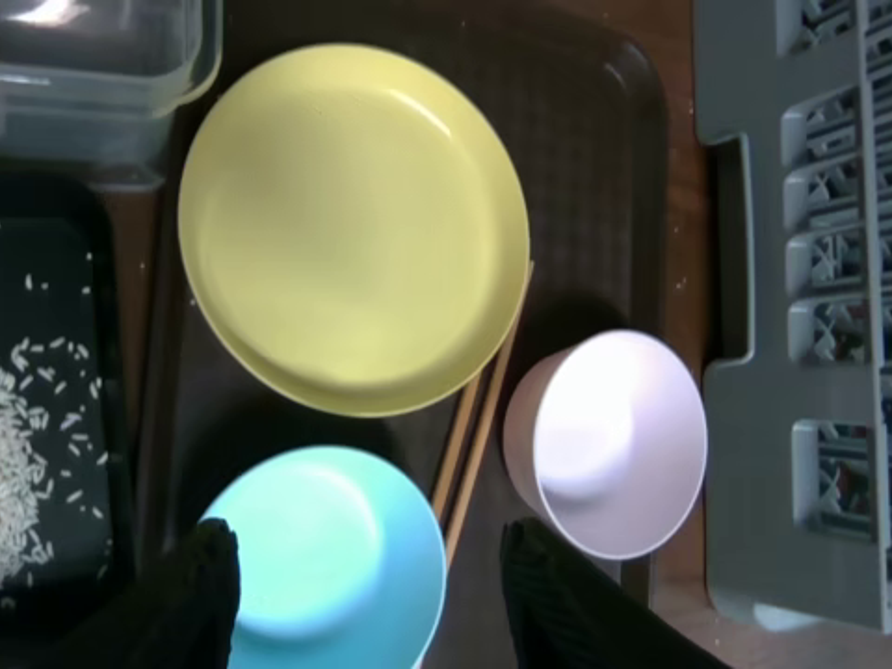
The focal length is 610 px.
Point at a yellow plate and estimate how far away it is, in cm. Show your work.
Position in the image: (354, 231)
Opposite edges: (353, 47), (353, 415)
Span in the image = 415 - 47 = 368 px
Real span: about 18.4 cm
Distance from the camera = focal length * real span / span in the image = 610 * 18.4 / 368 = 30.5 cm
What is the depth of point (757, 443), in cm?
37.2
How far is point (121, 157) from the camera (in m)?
0.265
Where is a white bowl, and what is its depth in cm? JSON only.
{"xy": [606, 424], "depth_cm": 37.1}
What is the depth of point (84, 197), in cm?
24.1
